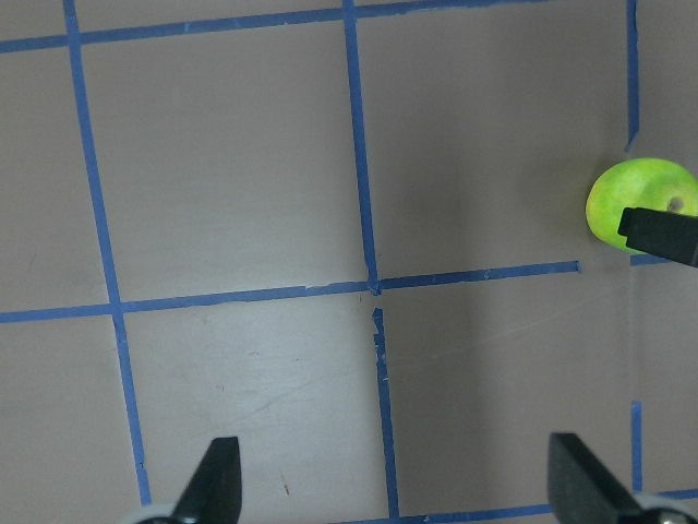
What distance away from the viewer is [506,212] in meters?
0.457

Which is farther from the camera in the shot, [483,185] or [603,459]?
[603,459]

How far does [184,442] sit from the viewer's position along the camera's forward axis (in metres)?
0.485

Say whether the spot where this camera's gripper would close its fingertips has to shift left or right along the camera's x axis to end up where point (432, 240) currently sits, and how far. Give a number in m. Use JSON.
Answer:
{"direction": "right", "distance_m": 0.061}

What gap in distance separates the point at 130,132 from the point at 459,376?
37.2cm

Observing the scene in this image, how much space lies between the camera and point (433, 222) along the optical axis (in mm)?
458

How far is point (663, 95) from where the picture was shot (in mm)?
445

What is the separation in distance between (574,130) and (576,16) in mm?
96

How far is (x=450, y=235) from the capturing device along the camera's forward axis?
1.509ft

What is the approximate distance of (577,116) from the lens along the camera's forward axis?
44.6cm

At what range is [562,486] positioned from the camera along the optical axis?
0.135 m

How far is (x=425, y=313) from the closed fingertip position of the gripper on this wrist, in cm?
31.5

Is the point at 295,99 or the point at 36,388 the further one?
the point at 36,388

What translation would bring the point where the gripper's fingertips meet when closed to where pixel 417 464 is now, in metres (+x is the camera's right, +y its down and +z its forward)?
(0.051, 0.137, 0.330)

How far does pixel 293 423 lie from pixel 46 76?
1.251 feet

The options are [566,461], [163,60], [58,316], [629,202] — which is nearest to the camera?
[566,461]

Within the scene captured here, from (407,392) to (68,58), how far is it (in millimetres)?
425

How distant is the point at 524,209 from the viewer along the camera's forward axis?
457 mm

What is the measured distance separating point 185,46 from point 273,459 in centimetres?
38.5

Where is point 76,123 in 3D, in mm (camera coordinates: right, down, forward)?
(-242, -123, 444)

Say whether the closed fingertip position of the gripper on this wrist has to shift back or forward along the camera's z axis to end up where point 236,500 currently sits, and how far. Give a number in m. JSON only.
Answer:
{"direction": "back", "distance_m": 0.019}

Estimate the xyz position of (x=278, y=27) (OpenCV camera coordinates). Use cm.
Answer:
(-6.3, -20.3, 43.4)

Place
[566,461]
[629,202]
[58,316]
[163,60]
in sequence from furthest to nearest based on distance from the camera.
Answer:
[58,316], [163,60], [629,202], [566,461]

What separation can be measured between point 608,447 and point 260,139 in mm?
439

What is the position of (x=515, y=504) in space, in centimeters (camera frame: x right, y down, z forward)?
(16.1, 23.7, 49.7)

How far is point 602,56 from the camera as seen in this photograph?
17.30 inches

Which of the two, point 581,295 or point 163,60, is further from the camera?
point 581,295
